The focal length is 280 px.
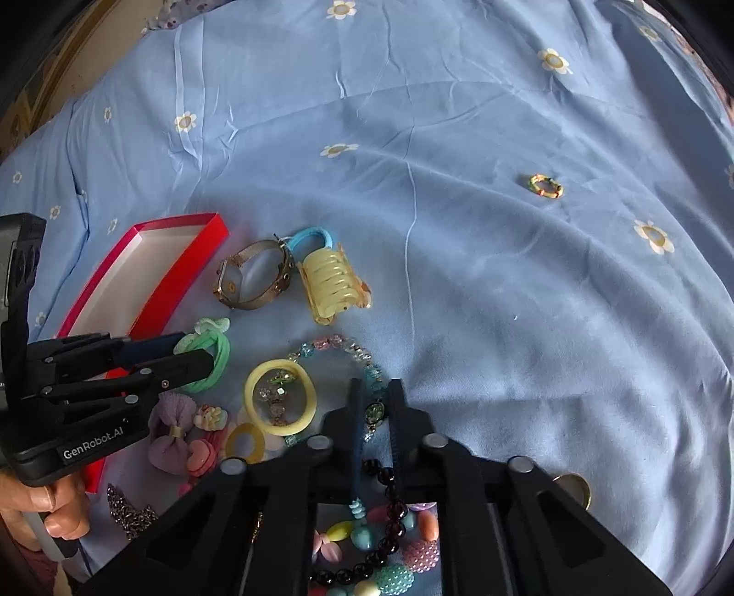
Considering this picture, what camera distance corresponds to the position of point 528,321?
0.120 metres

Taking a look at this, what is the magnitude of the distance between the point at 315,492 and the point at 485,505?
0.142ft

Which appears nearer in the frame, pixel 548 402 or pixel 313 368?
pixel 548 402

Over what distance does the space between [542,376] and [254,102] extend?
497 mm

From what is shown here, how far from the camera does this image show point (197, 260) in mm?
213

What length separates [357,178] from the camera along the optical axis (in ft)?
0.750

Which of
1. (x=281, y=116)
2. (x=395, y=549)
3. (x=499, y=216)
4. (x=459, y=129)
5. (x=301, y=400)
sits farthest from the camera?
(x=281, y=116)

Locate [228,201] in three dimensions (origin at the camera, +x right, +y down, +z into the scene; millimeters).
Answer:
(-159, -125, 265)

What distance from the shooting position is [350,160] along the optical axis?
0.833ft

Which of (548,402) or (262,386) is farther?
(262,386)

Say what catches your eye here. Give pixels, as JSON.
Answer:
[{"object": "crystal bead bracelet", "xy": [367, 361]}]

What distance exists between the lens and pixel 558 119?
8.79 inches

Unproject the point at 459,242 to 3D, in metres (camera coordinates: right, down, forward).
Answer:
(0.051, -0.042, 0.156)

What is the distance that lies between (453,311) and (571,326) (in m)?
0.061

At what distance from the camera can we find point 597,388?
94 millimetres

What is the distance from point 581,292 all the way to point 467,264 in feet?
0.217

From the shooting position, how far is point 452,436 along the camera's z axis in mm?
104

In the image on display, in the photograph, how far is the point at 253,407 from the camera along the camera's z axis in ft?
0.402
